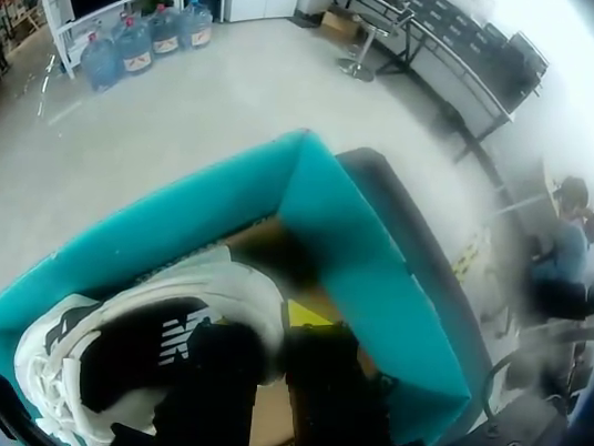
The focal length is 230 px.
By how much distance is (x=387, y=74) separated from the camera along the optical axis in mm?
1958

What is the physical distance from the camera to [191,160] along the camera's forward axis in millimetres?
1144

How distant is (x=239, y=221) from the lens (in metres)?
0.244

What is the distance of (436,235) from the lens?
1.400 m

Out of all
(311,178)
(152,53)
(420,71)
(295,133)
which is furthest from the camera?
(420,71)

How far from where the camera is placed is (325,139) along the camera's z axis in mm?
1414

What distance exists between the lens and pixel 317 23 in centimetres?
197.2

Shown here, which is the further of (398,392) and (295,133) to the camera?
(398,392)

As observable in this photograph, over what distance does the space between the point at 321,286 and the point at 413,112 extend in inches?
85.59

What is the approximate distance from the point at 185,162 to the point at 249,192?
1.128 metres

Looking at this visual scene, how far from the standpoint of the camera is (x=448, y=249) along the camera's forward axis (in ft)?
4.585

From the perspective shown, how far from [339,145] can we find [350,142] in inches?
3.84

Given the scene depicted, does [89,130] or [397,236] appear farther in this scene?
[89,130]

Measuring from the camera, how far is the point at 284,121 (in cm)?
138.6

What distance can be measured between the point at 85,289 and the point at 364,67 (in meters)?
2.428

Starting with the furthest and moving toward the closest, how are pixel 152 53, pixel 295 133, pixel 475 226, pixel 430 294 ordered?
1. pixel 475 226
2. pixel 152 53
3. pixel 430 294
4. pixel 295 133

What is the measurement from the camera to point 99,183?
953 millimetres

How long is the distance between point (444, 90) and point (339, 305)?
105.60 inches

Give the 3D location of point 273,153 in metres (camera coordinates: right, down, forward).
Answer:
(-0.017, -0.050, 0.162)

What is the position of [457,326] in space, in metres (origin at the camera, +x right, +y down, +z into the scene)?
(0.296, 0.188, 0.321)

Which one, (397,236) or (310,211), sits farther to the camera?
(397,236)

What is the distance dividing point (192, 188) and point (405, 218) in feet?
1.085

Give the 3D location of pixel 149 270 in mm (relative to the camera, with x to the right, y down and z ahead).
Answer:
(-157, 52, 212)
